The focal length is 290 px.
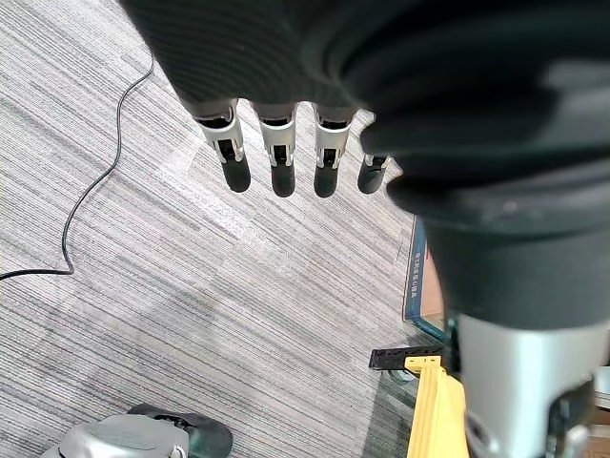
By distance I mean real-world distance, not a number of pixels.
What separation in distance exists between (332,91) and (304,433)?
678 millimetres

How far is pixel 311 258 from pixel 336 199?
0.747ft

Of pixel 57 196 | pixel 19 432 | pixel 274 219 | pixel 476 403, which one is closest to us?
pixel 476 403

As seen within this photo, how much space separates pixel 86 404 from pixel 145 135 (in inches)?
20.76

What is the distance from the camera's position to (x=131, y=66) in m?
0.686

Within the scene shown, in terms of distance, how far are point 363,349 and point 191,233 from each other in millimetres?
501

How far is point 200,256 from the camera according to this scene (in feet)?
2.001

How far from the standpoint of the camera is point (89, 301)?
49.1 cm

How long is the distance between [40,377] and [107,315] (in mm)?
116

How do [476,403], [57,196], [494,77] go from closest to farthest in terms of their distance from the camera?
1. [494,77]
2. [476,403]
3. [57,196]

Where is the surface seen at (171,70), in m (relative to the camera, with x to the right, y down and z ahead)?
(-0.035, -0.041, 0.070)

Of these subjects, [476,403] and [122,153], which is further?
[122,153]

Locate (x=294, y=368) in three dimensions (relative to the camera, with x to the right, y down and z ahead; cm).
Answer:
(-4.3, 28.5, 62.5)

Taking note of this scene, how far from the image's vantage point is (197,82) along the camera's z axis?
0.074m

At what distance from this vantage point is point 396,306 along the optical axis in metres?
0.842

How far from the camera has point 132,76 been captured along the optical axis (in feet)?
2.231

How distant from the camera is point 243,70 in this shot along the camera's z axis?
69 mm

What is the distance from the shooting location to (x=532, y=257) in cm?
4.7

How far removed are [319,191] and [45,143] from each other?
646 millimetres

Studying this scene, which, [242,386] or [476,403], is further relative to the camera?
[242,386]

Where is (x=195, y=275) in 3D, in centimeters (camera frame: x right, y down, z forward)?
(-24.3, 7.8, 59.2)

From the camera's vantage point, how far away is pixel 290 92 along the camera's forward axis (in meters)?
0.076

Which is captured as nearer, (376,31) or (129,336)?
(376,31)
